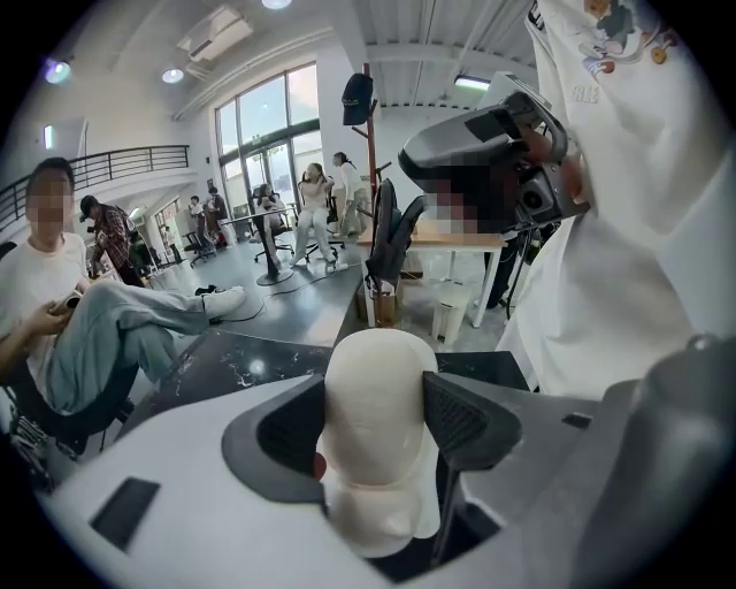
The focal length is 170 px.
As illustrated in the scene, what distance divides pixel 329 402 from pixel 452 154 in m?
0.17

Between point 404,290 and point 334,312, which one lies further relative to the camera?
point 404,290

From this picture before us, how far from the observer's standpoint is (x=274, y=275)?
182.6cm

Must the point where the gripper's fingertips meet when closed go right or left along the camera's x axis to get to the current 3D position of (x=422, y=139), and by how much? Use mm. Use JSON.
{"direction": "right", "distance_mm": 26}

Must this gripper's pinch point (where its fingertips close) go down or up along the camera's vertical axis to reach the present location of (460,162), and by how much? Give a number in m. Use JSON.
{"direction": "up", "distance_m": 0.140}

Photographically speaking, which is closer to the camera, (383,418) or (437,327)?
(383,418)

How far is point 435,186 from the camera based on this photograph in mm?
115

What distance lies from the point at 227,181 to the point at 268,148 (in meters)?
1.66

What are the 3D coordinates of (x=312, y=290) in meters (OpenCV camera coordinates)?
(-0.522, -0.018, 1.523)

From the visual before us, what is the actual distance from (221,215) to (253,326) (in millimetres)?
4390

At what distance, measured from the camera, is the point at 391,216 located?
698 millimetres

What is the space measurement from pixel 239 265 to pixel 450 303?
2.90 meters

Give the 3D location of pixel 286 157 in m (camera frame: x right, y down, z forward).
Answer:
(-2.037, -3.334, 3.376)

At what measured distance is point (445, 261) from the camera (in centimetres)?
248.4

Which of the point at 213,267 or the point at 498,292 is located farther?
the point at 213,267

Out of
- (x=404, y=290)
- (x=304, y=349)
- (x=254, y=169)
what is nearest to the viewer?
(x=304, y=349)

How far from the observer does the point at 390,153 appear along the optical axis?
295.9 centimetres

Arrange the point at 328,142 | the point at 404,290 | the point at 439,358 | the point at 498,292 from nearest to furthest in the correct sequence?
the point at 439,358, the point at 498,292, the point at 404,290, the point at 328,142

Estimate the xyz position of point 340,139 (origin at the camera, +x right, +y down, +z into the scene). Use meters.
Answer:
(-0.601, -3.182, 2.890)

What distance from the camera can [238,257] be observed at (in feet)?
8.96

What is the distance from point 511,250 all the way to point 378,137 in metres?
3.36

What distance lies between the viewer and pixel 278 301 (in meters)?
1.38

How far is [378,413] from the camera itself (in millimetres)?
79

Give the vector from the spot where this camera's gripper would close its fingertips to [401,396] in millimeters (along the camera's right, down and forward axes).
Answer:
(9, 1, -28)

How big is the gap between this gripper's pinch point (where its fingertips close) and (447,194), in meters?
0.14

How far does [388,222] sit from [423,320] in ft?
3.42

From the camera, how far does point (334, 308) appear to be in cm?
126.6
